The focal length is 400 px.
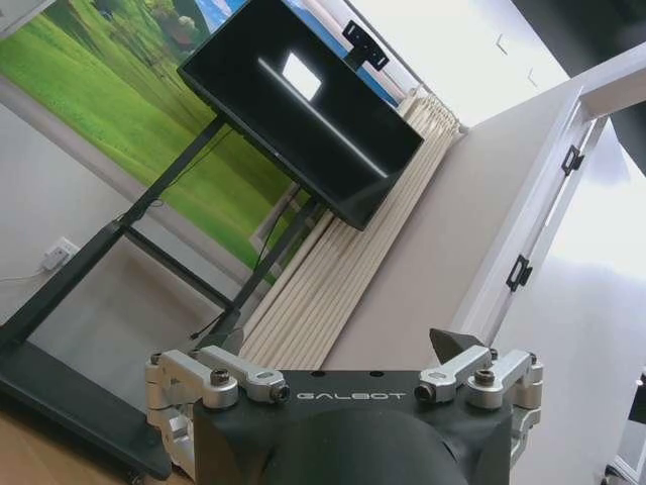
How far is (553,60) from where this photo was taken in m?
2.759

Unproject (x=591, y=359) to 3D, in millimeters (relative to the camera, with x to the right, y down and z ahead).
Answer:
(1124, 466, 1610)

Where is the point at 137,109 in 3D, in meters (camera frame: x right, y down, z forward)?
(-0.742, -0.560, 1.614)

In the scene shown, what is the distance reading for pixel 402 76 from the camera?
2150 mm

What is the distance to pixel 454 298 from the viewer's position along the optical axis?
52.70 inches

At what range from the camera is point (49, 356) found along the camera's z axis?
1.365 meters

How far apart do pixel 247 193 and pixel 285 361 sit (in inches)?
29.16

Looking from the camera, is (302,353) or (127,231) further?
(302,353)

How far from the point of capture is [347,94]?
67.15 inches

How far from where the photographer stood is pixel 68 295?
145.7 centimetres

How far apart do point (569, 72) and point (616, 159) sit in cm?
159.4

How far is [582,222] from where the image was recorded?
1.489 metres

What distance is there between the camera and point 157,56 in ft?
5.460

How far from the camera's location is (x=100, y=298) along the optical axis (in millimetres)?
1500

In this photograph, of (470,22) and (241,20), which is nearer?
(241,20)

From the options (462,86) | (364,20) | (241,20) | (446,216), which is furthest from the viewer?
(462,86)

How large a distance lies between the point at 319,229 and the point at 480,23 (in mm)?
1842

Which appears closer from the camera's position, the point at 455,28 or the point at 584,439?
the point at 584,439

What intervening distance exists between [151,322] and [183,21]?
1.300 meters

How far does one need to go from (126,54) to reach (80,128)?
374 millimetres

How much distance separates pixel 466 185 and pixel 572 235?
490 millimetres

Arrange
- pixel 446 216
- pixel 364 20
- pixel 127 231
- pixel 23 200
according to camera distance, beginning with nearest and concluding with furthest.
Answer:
pixel 127 231, pixel 23 200, pixel 446 216, pixel 364 20

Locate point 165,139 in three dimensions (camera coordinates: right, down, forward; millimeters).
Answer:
(-641, -442, 1644)
